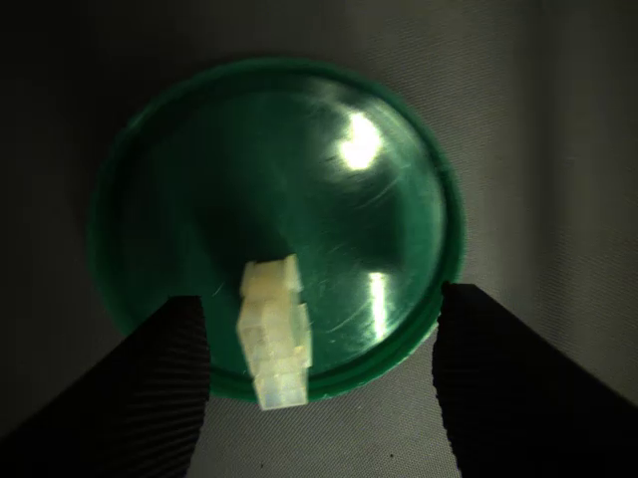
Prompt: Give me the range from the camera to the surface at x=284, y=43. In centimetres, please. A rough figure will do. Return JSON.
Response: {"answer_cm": 15}

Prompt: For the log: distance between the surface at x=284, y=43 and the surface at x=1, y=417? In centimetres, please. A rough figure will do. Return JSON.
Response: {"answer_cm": 15}

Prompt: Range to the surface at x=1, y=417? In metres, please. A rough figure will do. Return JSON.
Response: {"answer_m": 0.19}

